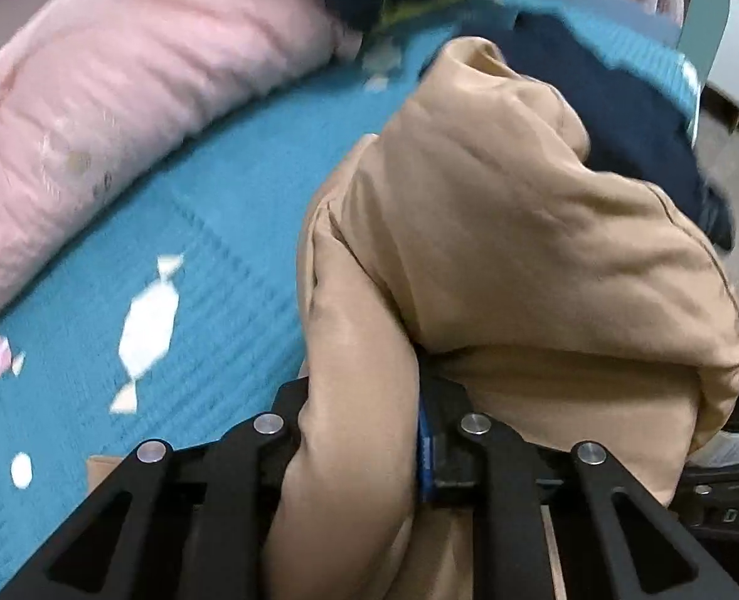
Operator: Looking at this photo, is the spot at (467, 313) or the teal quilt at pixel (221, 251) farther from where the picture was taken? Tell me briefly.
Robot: The teal quilt at pixel (221, 251) is deeper.
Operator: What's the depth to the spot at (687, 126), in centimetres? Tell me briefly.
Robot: 27.6 cm, roughly.
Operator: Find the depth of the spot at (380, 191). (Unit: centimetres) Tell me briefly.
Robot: 11.5 cm or so.
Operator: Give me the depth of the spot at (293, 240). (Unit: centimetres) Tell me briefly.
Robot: Somewhere near 33.6 cm.
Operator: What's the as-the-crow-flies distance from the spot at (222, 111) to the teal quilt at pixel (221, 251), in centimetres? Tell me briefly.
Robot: roughly 22.2 cm
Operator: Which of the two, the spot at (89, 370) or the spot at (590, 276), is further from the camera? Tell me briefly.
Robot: The spot at (89, 370) is more distant.
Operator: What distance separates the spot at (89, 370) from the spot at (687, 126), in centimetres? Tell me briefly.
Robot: About 64.6 cm apart.
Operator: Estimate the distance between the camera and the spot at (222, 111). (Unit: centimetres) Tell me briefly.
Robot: The spot at (222, 111) sits about 42.8 cm away.
